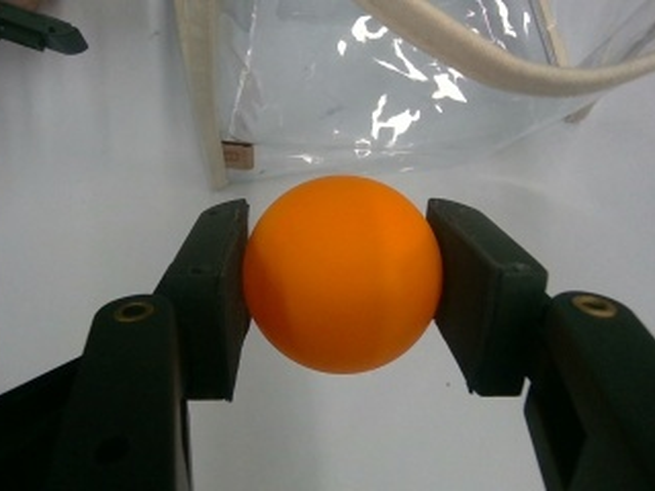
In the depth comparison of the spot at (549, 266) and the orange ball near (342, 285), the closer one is the orange ball near (342, 285).
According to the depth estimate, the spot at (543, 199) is 29.1 cm from the camera.
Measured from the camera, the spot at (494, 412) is 27.6 cm away.
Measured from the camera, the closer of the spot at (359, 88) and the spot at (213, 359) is the spot at (213, 359).
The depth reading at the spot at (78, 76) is 30.1 cm.
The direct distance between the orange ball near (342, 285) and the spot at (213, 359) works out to 2.8 cm.
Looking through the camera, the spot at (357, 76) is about 30.2 cm away.
